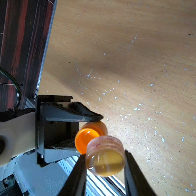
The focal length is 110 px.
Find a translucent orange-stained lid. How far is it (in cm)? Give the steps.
Position in the image: (105, 156)
Endpoints: (85, 156), (125, 155)
Size in the image = √((125 - 85)² + (156 - 155)²) = 40 px
Actual size ≈ 3.0 cm
Depth = focal length × actual size / size in the image = 110 × 3.0 / 40 = 8.2 cm
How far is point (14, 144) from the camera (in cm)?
12.0
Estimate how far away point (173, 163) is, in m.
0.285
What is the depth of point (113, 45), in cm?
36.4
